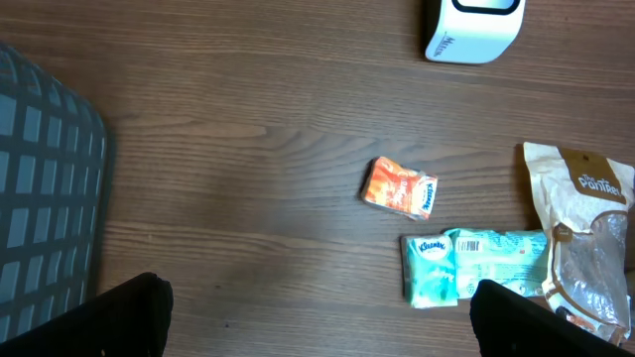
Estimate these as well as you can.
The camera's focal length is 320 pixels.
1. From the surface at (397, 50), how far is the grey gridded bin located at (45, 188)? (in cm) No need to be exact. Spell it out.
Thirty-eight centimetres
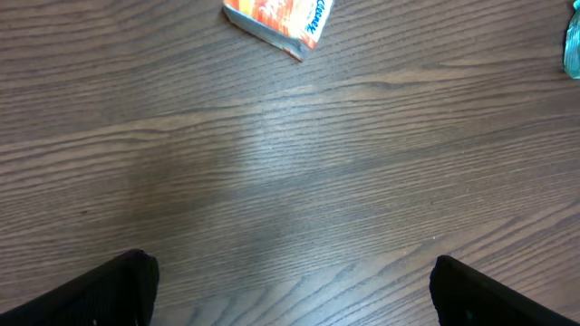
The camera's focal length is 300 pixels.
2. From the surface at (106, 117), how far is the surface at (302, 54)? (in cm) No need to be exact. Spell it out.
Sixteen centimetres
